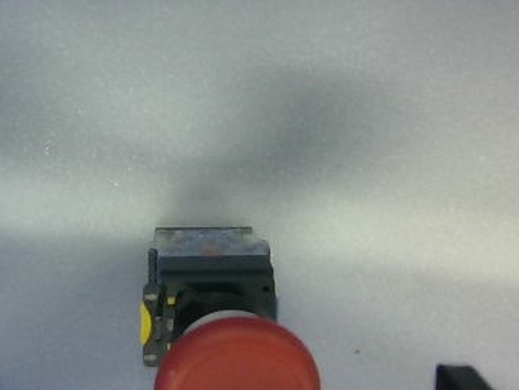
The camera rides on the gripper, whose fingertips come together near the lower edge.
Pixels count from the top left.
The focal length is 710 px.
**Question:** Shift the hand to face the red button at pixel x=232, y=381: how much over and up or down? Give it in inches.
**Answer:** Right 0.2 inches and up 0.0 inches

**Question:** From where this photo was taken, how far away is the red button at pixel x=232, y=381? Give it in inches.
**Answer:** About 6.3 inches

